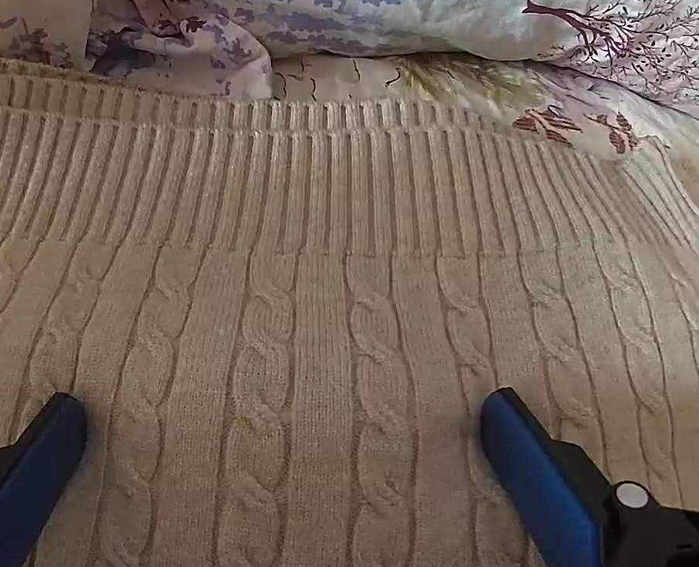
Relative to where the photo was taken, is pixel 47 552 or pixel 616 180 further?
pixel 616 180

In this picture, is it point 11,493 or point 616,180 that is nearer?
point 11,493

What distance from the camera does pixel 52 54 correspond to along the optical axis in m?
0.132

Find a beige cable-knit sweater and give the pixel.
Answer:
(271, 348)

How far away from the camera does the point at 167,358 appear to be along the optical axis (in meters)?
0.103

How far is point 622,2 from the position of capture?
14.0 centimetres

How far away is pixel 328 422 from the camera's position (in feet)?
0.335

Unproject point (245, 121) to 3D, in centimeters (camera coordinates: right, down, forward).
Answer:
(-3.4, -5.5, 15.1)

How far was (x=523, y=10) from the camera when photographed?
0.500 ft

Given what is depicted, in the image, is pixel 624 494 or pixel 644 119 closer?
pixel 624 494

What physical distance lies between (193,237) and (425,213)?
0.223 ft

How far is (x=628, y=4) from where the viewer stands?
140 mm

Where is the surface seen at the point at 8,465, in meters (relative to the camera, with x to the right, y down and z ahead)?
(-0.064, 0.036, 0.068)

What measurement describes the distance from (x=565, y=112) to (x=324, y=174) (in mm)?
123

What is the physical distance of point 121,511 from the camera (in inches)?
3.42

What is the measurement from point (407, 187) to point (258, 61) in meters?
0.077

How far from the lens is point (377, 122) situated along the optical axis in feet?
0.514
